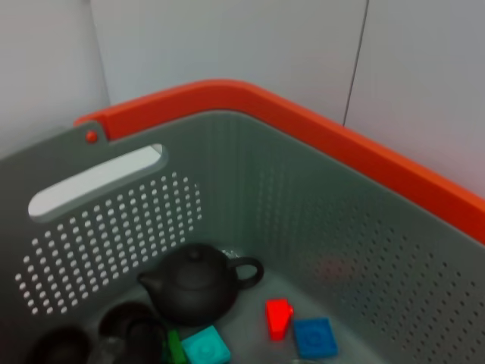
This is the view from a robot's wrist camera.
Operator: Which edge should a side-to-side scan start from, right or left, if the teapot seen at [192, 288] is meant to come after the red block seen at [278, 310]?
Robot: Right
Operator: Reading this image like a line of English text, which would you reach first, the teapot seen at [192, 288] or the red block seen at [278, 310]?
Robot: The teapot
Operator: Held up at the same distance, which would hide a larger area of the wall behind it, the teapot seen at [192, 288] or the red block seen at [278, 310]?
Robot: The teapot
